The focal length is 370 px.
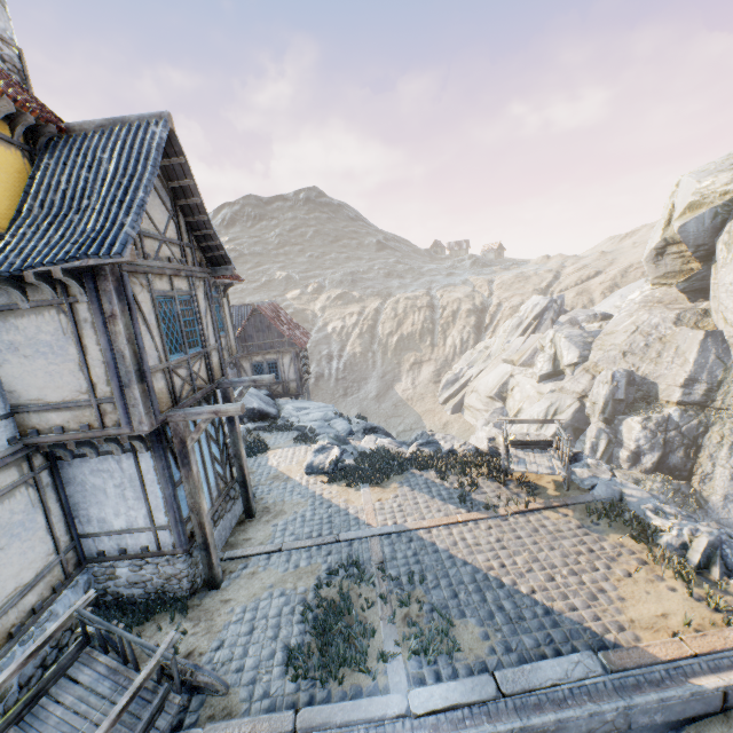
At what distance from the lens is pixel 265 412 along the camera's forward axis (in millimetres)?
18531

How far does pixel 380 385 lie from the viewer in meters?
47.4

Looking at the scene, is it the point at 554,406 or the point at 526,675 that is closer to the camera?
the point at 526,675

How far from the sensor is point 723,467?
67.8ft

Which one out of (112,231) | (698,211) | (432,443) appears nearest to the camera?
(112,231)

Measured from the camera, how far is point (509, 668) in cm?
568

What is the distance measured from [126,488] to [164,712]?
13.1ft

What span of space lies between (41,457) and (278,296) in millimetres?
69614

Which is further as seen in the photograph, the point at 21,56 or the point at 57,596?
the point at 21,56

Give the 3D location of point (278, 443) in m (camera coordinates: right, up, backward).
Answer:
(-3.82, -3.37, -15.97)

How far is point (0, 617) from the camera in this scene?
5.92 meters

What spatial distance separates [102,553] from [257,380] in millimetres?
4945

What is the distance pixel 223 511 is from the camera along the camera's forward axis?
982 centimetres

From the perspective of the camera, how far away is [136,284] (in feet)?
22.6

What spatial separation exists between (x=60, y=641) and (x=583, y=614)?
9.56 metres

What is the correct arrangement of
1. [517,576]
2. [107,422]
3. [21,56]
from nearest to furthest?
[107,422] < [517,576] < [21,56]

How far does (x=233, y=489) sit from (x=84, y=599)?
196 inches

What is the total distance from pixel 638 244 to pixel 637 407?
50209mm

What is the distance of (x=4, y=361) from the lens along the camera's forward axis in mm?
6449

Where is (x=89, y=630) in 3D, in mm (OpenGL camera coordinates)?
(-4496, -4291, -5957)

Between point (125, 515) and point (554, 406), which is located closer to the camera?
point (125, 515)

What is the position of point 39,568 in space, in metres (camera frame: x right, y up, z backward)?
(-6.05, -3.74, -6.78)

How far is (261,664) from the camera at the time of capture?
20.7 feet
